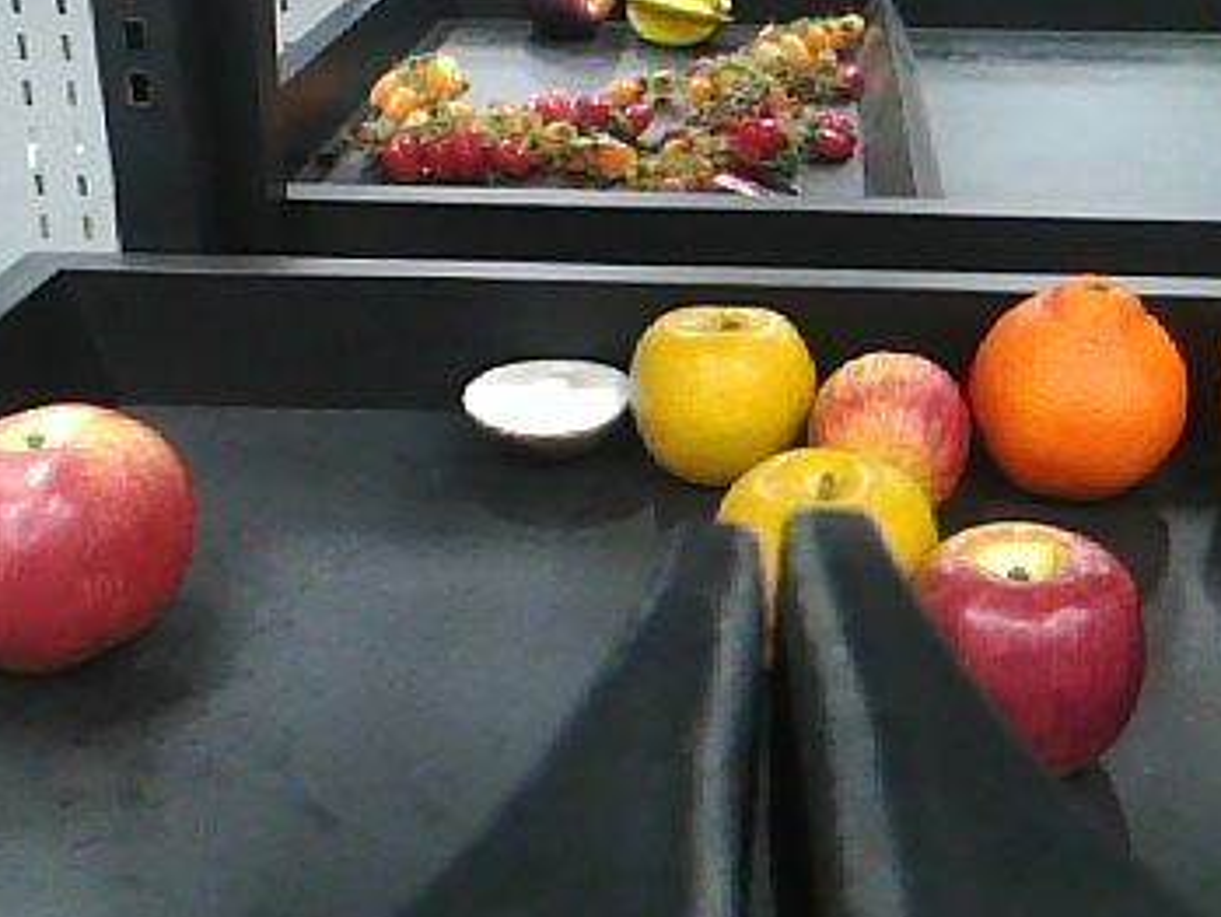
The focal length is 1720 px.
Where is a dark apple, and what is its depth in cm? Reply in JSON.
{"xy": [1037, 607], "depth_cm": 55.9}
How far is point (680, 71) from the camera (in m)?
1.466
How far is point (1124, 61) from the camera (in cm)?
153.3
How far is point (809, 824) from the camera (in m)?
0.091
